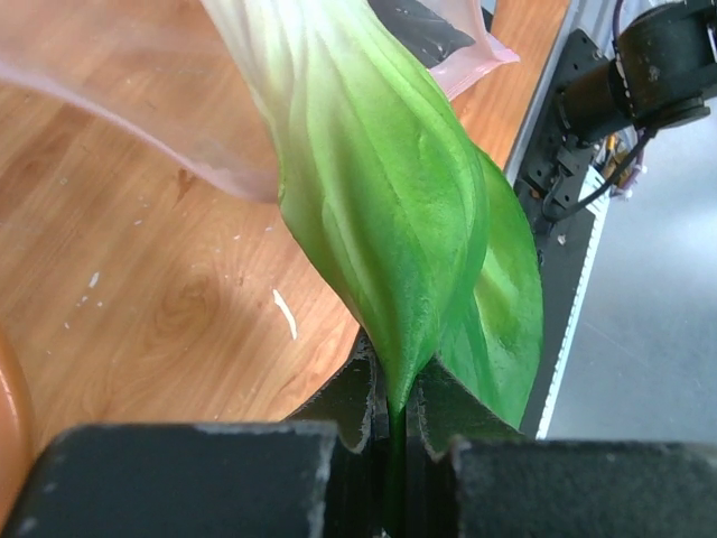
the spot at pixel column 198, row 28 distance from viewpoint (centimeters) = 31
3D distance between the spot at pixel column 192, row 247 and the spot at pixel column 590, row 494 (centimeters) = 29
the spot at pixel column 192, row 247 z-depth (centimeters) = 29
